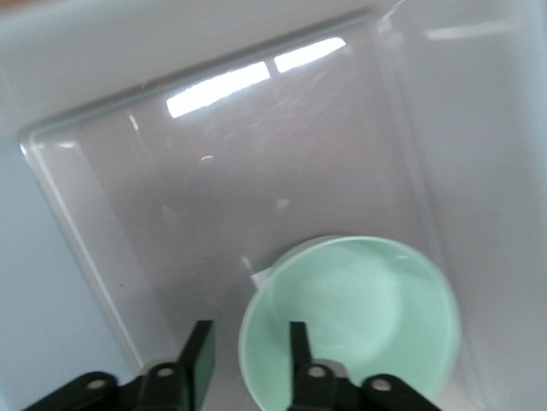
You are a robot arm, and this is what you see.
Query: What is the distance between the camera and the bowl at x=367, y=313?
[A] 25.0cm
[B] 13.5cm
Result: [A] 25.0cm
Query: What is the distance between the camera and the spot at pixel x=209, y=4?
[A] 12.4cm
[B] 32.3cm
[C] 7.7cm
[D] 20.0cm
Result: [D] 20.0cm
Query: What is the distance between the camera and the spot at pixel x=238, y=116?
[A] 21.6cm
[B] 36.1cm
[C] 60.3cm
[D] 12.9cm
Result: [A] 21.6cm
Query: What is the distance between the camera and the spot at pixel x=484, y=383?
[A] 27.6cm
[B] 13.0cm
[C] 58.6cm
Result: [A] 27.6cm
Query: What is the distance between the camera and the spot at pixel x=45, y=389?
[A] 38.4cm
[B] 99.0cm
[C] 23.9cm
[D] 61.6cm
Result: [C] 23.9cm
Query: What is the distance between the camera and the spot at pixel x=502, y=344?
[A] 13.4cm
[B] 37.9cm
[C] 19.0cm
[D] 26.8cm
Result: [D] 26.8cm
